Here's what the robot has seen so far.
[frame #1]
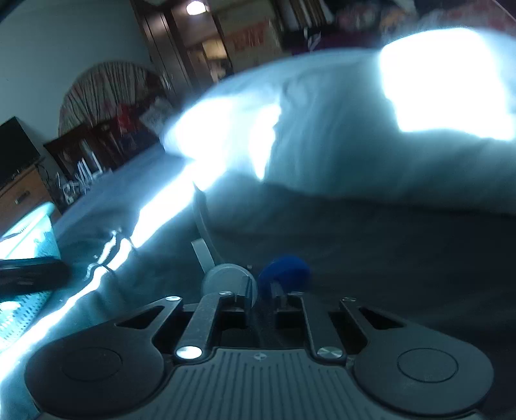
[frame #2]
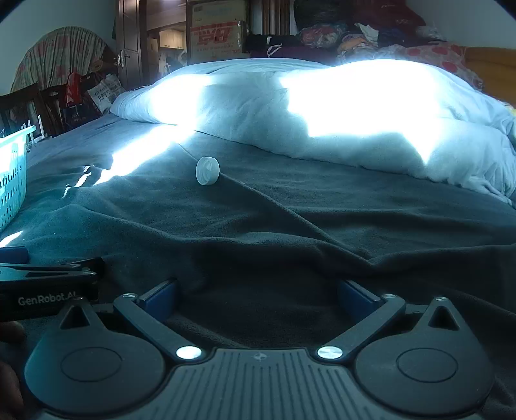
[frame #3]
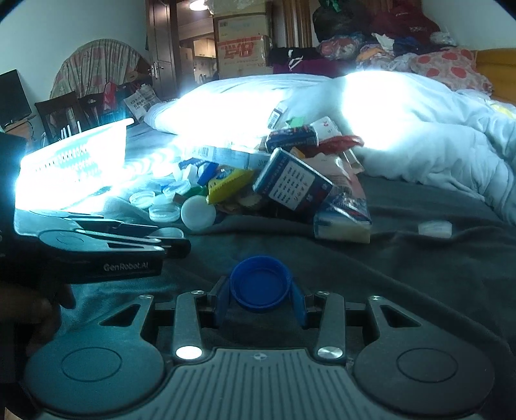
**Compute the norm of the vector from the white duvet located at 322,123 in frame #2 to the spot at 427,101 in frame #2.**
19.5 cm

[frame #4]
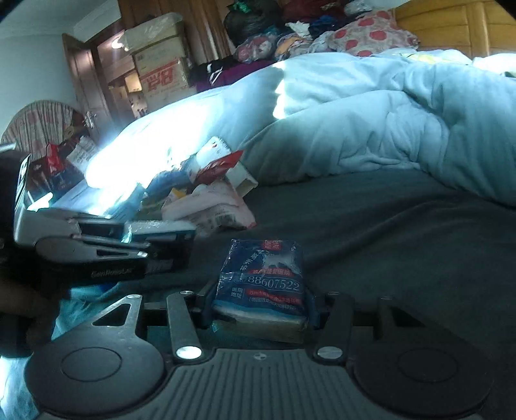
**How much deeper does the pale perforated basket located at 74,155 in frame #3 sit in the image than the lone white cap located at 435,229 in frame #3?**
8.9 cm

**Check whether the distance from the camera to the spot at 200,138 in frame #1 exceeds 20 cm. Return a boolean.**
true

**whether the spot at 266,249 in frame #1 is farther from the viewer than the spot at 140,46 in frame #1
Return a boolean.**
false

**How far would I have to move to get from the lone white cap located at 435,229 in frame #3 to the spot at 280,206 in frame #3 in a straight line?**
17.1 cm

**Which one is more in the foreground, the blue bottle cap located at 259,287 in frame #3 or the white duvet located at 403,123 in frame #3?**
the blue bottle cap

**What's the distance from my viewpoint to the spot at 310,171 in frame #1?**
28.7 cm

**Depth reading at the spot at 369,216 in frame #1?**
23.3 cm

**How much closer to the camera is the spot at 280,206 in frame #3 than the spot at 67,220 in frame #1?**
31.2 cm

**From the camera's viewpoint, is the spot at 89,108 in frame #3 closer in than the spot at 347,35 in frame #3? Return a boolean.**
false

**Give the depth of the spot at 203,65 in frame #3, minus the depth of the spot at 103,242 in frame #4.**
250.8 cm

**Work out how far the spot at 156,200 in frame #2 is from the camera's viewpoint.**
24.0 cm

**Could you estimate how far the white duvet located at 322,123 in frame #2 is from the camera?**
34.0 cm

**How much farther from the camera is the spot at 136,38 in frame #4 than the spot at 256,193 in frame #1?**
92.4 cm

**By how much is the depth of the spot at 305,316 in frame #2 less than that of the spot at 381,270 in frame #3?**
5.3 cm

